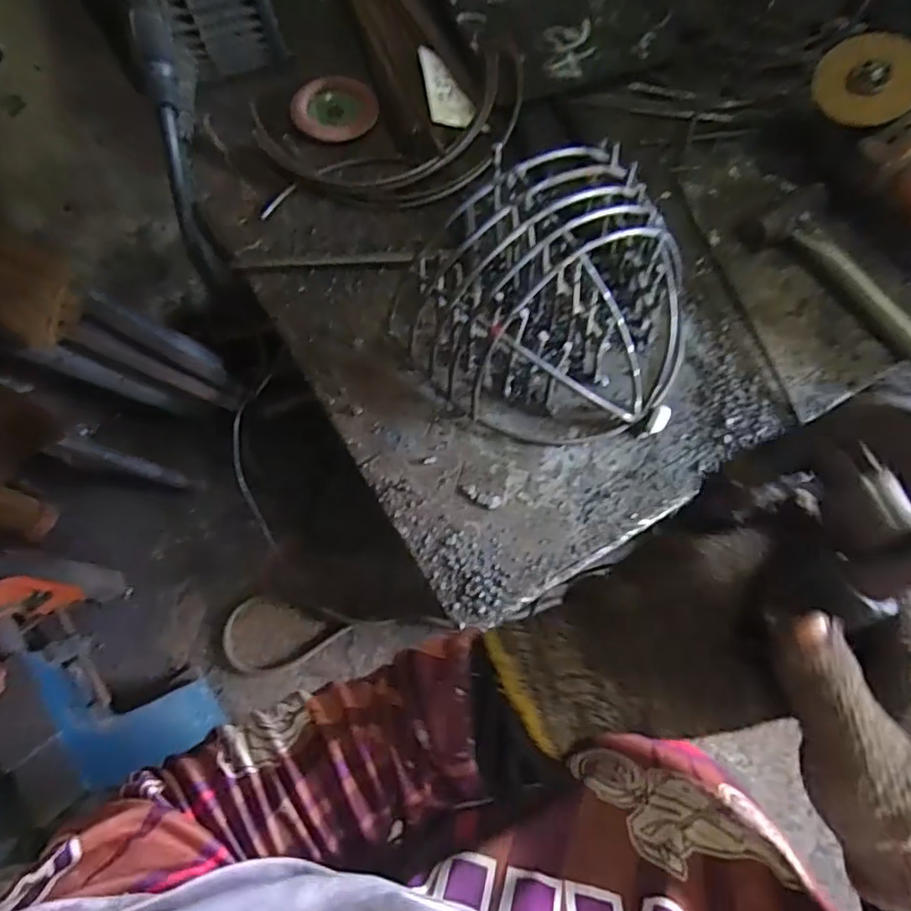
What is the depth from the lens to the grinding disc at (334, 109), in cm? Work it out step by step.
Edges: (289, 109), (379, 109)
Actual size across the line of sight ≈ 8.8 cm
Size in the image = 379 − 289 = 90 px
Focal length ≈ 600 px
Distance from the camera = focal length × actual size / size in the image = 600 × 8.8 / 90 = 58.7 cm
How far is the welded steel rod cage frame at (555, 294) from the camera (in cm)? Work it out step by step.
Edges: (553, 148), (551, 445)
Actual size across the line of sight ≈ 22.6 cm
Size in the image = √((553 − 551)² + (445 − 148)²) = 297 px
Distance from the camera = focal length × actual size / size in the image = 600 × 22.6 / 297 = 45.7 cm
